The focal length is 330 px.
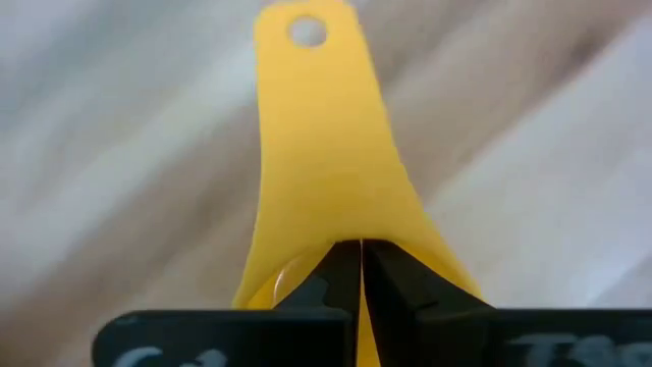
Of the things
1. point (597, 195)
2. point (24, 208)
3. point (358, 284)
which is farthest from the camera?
point (597, 195)

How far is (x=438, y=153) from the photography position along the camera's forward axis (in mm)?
134

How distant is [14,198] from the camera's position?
117 millimetres

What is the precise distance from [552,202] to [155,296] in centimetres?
16.8

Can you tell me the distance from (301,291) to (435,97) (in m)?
0.099

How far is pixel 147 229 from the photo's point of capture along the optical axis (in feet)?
0.405

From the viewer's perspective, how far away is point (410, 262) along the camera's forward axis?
0.079m

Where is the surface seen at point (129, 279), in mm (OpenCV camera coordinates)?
(-76, 35, 124)

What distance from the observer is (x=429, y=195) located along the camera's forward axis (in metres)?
0.135

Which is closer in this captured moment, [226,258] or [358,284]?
[358,284]

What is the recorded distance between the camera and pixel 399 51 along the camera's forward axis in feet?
0.419

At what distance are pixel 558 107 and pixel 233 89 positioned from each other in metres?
0.133

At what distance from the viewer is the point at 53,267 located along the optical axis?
12.1 centimetres

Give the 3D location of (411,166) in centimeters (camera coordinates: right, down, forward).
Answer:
(3.3, -0.8, 13.3)

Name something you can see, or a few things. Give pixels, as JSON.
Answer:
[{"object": "handle", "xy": [310, 92]}, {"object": "yellow measuring cup", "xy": [317, 153]}]

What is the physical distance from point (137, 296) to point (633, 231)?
21.4 centimetres

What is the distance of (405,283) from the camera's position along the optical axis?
2.69 inches

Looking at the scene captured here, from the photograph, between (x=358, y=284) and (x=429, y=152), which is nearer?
(x=358, y=284)
